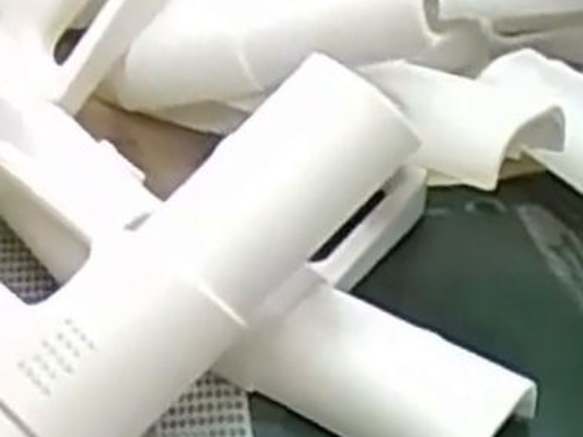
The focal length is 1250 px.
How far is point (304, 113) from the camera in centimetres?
49.3

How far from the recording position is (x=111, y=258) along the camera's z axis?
0.509 metres

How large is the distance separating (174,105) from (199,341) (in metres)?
0.210

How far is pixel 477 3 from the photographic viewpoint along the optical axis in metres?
0.737

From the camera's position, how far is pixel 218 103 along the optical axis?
630mm

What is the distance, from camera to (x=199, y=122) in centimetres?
66.3

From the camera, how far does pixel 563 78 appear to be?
69.1 cm

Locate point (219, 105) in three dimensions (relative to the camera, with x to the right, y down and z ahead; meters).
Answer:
(-0.037, -0.058, 0.634)

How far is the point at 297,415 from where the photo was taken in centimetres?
52.7

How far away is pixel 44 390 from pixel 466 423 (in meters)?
0.166

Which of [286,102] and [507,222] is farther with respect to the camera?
[507,222]

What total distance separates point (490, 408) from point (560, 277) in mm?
142

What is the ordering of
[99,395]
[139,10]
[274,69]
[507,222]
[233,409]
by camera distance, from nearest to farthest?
1. [99,395]
2. [233,409]
3. [274,69]
4. [507,222]
5. [139,10]

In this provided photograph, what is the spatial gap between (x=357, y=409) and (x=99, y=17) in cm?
36.4

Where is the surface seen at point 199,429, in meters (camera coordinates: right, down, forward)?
(-0.038, 0.088, 0.518)

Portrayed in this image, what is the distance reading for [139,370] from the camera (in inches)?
18.56

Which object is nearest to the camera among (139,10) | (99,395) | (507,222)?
(99,395)

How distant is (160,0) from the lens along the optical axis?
0.713m

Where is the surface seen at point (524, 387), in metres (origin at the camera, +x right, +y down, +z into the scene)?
(0.095, 0.069, 0.507)

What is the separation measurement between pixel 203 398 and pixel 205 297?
0.076 m

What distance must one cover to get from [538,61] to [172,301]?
11.97 inches

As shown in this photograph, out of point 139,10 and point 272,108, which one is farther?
point 139,10

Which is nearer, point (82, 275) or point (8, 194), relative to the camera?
point (82, 275)
